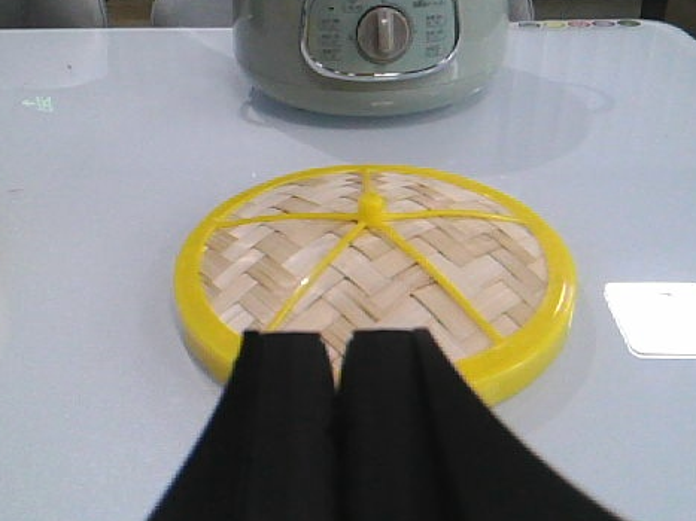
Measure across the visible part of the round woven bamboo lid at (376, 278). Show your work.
Real size ≈ 21.2 cm
Edge pixels: (177, 260), (572, 297)
Apparent size = √((572 - 177)² + (297 - 260)²) = 397 px
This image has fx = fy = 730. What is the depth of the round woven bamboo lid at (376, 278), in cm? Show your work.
Depth = focal length × real size / apparent size = 730 × 21.2 / 397 = 39.0 cm
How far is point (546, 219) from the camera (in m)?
0.477
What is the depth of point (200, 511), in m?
0.072
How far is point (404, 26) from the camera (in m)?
0.547
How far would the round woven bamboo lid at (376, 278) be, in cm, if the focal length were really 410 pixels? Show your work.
Depth = focal length × real size / apparent size = 410 × 21.2 / 397 = 21.9 cm
